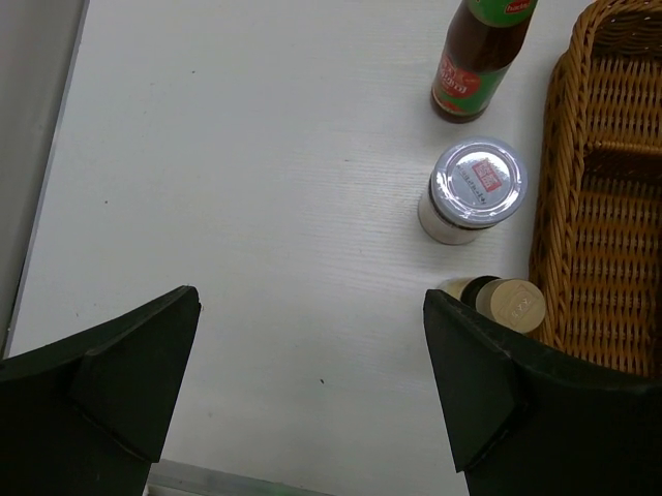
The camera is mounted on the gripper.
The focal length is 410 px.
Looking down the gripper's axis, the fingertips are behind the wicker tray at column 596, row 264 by 12.4 cm.
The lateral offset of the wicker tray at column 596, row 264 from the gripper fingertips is 23.2 cm right.
